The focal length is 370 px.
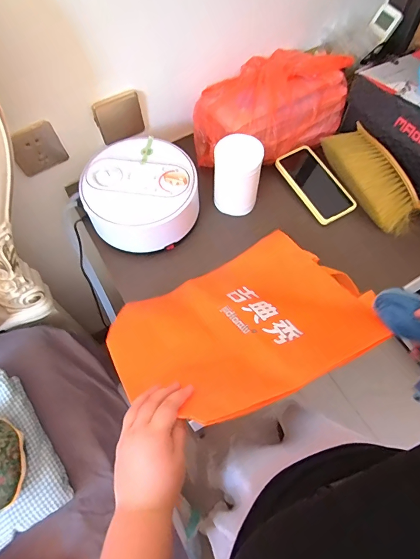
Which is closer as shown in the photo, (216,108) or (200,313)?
(200,313)

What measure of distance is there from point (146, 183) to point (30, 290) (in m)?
0.338

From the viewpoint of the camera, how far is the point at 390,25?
0.794 m

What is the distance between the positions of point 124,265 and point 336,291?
37.9 cm

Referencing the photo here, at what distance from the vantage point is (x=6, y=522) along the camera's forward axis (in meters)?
0.625

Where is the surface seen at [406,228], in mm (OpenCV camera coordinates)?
(367, -95, 682)

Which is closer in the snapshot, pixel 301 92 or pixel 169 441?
pixel 169 441

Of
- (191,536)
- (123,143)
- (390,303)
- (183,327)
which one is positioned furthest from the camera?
(191,536)

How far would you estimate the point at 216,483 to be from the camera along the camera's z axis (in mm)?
999

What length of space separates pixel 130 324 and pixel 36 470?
0.356 metres

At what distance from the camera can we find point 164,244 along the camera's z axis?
0.646 m

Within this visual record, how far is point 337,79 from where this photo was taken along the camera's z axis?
0.696 meters

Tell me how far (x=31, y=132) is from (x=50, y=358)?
45.0 cm

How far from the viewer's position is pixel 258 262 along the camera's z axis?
2.066ft

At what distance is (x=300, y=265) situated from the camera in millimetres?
609

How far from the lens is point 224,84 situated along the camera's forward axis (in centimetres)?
69.3

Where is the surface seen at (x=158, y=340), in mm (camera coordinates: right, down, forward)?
(-74, 88, 524)

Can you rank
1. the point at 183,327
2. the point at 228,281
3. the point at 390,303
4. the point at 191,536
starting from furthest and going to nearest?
1. the point at 191,536
2. the point at 228,281
3. the point at 183,327
4. the point at 390,303

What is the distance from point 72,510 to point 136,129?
2.392ft

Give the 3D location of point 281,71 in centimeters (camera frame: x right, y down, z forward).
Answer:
(13.0, -37.5, 65.9)

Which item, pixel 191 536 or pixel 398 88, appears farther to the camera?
pixel 191 536

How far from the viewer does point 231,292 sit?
1.930ft
